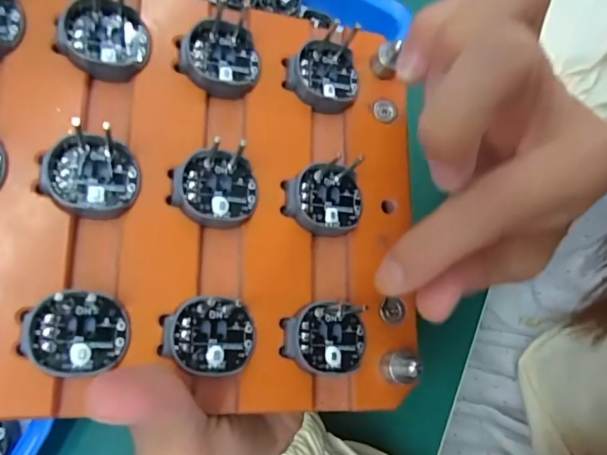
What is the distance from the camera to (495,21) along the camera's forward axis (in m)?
0.129

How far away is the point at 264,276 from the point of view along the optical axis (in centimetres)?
17.0

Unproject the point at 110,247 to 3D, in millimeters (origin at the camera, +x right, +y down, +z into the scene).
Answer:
(-63, 6, 157)

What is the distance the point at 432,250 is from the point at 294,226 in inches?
2.07

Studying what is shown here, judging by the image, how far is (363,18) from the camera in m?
0.327

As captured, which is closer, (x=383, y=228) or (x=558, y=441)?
(x=383, y=228)

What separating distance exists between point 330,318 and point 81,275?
0.275 ft

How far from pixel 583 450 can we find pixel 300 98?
0.311 metres

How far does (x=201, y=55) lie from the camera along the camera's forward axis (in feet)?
0.592

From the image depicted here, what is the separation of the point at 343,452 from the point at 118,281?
0.406 ft

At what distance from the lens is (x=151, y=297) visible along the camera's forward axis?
15.6cm

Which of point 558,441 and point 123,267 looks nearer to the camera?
point 123,267

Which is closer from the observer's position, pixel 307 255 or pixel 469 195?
pixel 469 195

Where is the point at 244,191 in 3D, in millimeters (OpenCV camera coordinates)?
(-21, -13, 172)

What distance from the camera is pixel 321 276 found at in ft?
0.582

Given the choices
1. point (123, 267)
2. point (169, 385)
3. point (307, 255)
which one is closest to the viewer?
point (169, 385)

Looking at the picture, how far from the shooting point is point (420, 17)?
0.506 feet

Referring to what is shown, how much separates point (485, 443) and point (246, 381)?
32.7 centimetres

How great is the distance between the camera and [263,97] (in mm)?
186

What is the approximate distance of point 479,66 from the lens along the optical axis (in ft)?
0.412

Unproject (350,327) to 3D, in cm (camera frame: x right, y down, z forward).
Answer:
(1.7, 3.5, 17.1)

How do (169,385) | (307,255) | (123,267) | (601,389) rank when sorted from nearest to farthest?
(169,385) < (123,267) < (307,255) < (601,389)

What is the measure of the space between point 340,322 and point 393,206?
5.2cm
